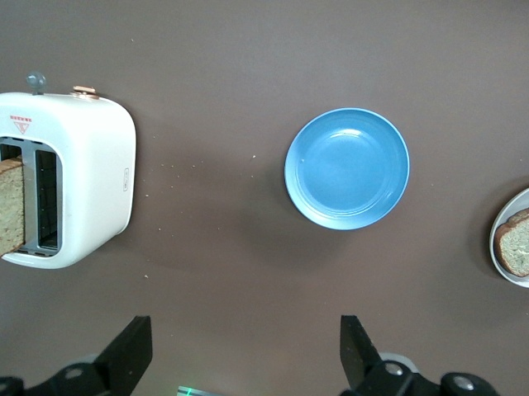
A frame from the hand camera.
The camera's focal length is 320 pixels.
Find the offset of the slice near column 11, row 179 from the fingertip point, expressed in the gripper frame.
The move is 11.4 inches to the left, 2.7 inches up and 8.4 inches forward.
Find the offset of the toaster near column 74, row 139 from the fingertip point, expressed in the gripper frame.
The move is 8.5 inches to the left, 4.6 inches up and 8.7 inches forward.
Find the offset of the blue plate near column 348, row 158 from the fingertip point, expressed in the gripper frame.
The move is 5.6 inches to the right, 3.9 inches up and 14.7 inches forward.
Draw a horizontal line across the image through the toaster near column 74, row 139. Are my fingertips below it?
Yes.
